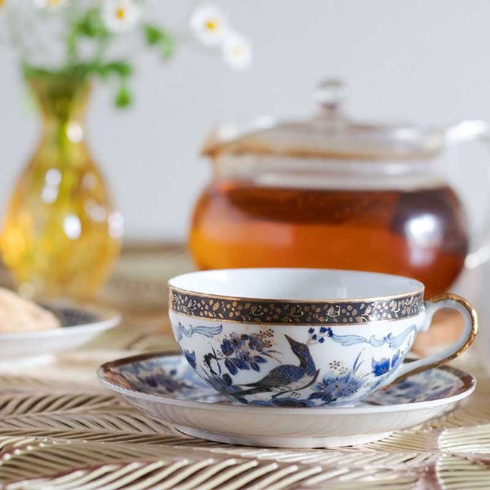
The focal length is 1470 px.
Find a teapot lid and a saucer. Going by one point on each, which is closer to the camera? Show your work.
Teapot lid: pixel (327, 135), depth ~ 78.0 cm
Saucer: pixel (280, 422), depth ~ 53.9 cm
Compare the depths: 53.9 < 78.0
Closer to the camera: saucer
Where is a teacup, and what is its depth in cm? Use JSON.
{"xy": [306, 332], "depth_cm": 54.6}
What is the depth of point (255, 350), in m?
0.551
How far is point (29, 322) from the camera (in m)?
0.716
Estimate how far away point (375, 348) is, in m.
0.557
